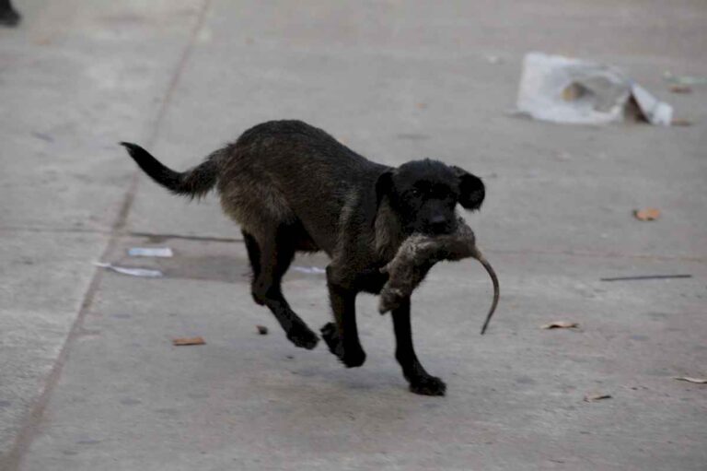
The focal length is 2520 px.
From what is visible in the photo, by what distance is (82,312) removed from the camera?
11805 mm

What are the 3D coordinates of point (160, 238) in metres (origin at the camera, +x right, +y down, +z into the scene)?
(-1.08, 0.02, 14.14)

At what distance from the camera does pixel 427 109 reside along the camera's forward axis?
1870cm

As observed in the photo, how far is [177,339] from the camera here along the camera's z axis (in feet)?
37.1

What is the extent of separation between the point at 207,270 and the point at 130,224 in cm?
126

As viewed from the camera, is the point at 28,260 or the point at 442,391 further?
the point at 28,260

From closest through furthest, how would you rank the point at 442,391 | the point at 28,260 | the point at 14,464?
the point at 14,464
the point at 442,391
the point at 28,260

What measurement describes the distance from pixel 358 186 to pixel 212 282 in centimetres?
257

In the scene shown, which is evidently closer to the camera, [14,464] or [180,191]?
[14,464]

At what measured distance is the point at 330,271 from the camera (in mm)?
10383

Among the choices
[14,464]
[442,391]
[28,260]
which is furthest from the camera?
[28,260]

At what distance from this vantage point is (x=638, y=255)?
46.3 ft

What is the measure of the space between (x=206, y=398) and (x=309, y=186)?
1240 mm

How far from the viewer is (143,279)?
12.8 m

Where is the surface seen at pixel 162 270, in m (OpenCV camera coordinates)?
(-1.00, 0.18, 13.17)

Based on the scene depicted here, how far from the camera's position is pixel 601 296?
1295cm

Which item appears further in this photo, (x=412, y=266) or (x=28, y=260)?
(x=28, y=260)

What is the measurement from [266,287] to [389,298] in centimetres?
186

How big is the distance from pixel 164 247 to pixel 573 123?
540cm

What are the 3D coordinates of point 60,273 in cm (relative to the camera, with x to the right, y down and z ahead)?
(-149, 19, 1277)

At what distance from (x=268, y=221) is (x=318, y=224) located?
18.1 inches

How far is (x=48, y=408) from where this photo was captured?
970 cm

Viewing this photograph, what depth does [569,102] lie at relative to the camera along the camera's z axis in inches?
746
